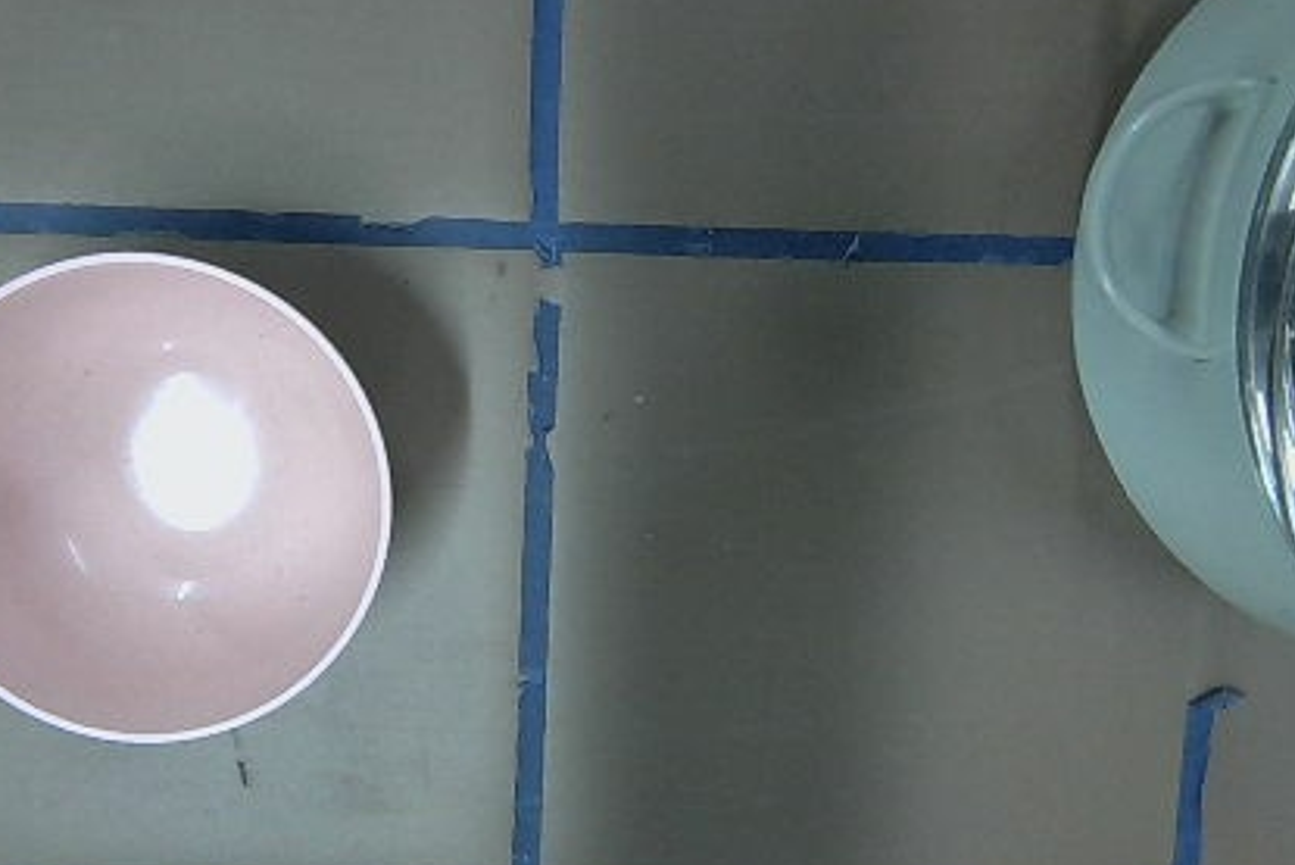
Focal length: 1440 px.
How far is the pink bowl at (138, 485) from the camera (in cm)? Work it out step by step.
True size ≈ 15.3 cm
Edge pixels: (138, 254), (138, 741)
Size in pixels = 741 − 254 = 487 px
Distance from the camera = focal length × true size ÷ size in pixels = 1440 × 15.3 ÷ 487 = 45.2 cm
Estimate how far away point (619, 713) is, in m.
0.510
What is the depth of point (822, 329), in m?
0.491
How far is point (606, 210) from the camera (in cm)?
48.4
